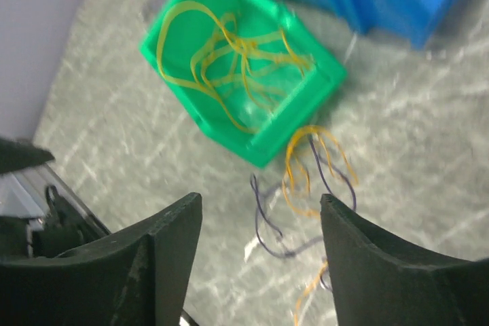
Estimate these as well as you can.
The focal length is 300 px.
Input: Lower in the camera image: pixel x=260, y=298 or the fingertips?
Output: Pixel x=260, y=298.
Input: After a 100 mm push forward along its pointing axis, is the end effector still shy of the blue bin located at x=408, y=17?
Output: Yes.
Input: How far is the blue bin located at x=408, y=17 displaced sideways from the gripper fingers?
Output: Right: 106 mm.
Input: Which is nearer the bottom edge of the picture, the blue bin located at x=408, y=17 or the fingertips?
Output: The fingertips.
